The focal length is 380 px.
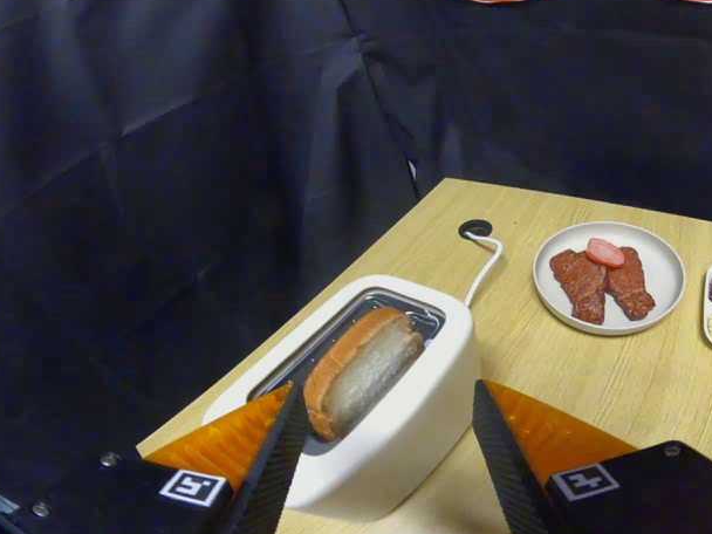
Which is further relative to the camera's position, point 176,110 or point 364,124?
point 364,124

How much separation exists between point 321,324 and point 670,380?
35.5 cm

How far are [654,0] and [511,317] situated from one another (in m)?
0.60

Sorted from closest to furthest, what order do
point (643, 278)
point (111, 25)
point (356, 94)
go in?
point (643, 278), point (111, 25), point (356, 94)

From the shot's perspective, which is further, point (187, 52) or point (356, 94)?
point (356, 94)

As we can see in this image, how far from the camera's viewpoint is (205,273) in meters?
0.78

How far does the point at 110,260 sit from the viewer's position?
63.8 cm

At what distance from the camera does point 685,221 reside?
1.404ft

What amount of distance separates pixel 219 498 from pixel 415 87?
3.087ft

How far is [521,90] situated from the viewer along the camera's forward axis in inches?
25.11

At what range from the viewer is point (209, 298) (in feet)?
2.63

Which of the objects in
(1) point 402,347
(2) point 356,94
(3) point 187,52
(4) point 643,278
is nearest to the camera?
(1) point 402,347

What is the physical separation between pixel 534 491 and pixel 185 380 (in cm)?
88.2

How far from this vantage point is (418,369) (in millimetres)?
230

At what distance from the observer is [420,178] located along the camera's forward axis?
0.98 meters

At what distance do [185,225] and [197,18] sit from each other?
0.50 metres

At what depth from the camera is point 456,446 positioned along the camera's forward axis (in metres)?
0.33

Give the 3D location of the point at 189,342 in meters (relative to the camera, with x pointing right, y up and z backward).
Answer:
(-0.372, -0.198, -0.789)

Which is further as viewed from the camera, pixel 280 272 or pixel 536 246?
pixel 280 272

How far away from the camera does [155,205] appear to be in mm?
671

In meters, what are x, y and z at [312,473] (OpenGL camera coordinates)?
(-0.028, -0.136, -0.190)

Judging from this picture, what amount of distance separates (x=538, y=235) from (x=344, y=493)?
483 mm

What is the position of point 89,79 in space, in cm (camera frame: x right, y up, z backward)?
(-50.6, 37.0, -49.6)
